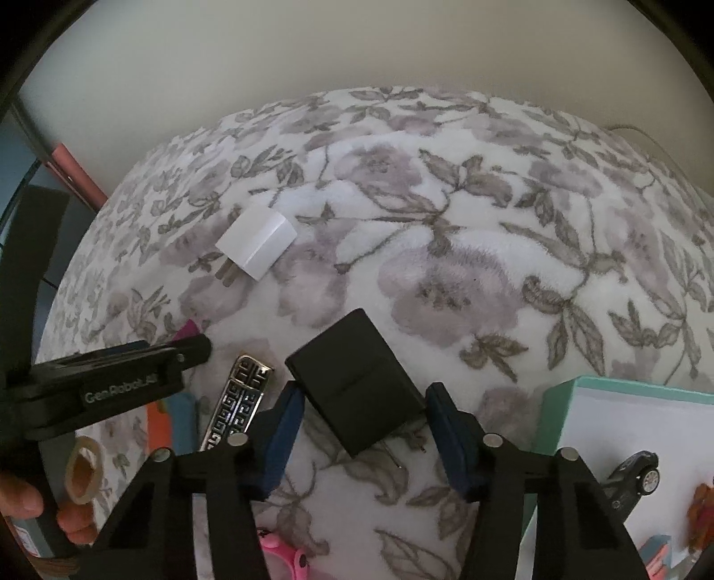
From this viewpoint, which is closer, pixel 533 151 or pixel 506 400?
pixel 506 400

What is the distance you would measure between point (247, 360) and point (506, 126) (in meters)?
0.29

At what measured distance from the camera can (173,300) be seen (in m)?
0.19

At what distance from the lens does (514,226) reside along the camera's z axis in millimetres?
150

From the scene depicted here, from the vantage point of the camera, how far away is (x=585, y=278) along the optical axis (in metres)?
0.12

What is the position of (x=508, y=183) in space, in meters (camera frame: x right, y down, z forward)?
(0.105, -0.094, 0.161)

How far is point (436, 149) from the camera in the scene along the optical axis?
0.629 ft

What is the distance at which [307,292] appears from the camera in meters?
0.16

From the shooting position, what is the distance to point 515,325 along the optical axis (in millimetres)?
127

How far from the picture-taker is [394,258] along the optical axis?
15.5 cm

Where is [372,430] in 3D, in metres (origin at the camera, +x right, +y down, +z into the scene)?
(0.004, 0.047, 0.104)

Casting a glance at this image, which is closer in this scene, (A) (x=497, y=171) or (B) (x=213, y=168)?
(A) (x=497, y=171)

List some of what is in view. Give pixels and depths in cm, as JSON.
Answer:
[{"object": "pink tube", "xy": [188, 329], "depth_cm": 16.2}, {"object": "teal tray", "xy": [554, 411], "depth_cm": 9.1}]

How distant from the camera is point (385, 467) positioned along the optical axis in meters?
0.12

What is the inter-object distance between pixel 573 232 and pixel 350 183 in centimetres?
16.2

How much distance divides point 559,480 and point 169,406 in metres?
0.19

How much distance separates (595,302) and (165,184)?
512mm
